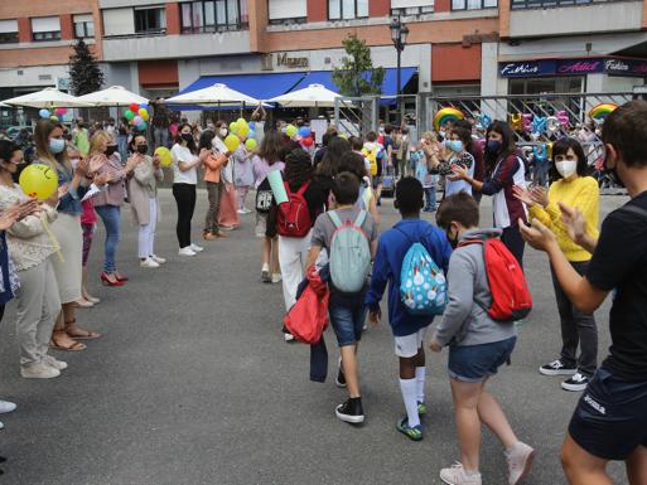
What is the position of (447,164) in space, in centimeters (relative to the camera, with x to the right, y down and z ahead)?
(157, -99, 788)

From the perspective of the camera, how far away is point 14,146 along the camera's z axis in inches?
186

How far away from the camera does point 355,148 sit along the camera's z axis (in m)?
9.24

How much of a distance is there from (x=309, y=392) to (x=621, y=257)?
9.90 feet

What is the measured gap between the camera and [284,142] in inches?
317

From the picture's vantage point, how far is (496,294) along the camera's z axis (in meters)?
3.13

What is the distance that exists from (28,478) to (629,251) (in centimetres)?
337

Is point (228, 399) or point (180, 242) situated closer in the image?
point (228, 399)

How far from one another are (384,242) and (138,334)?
3298 mm

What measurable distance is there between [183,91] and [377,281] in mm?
33682

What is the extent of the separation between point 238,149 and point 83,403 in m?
7.16

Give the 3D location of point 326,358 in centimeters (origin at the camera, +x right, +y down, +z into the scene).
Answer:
(2, 80, 433)

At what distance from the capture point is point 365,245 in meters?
4.12

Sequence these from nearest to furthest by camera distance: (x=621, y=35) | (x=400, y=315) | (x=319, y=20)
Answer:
(x=400, y=315)
(x=621, y=35)
(x=319, y=20)

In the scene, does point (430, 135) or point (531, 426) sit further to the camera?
point (430, 135)

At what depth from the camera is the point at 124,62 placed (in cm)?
3750

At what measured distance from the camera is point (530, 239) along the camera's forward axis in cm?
255

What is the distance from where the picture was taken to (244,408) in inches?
174

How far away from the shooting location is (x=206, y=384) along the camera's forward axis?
4.87 metres

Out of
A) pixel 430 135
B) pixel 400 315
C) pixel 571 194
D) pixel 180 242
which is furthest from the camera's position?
pixel 430 135

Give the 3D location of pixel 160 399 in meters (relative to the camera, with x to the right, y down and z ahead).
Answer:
(-1.19, 1.15, 4.60)

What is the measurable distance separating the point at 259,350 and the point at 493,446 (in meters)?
2.42
